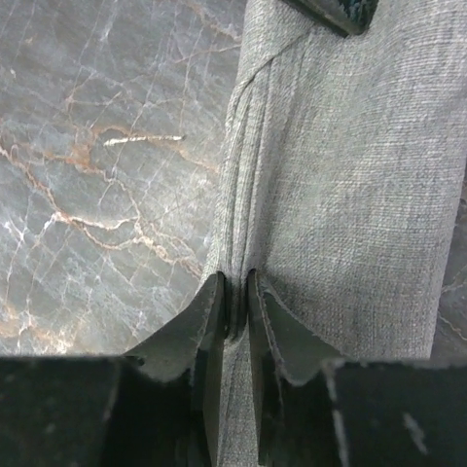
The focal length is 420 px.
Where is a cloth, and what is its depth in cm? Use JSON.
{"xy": [350, 114], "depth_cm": 13.9}
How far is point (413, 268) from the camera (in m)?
0.13
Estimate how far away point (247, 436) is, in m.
0.16
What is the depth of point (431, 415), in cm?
3.1
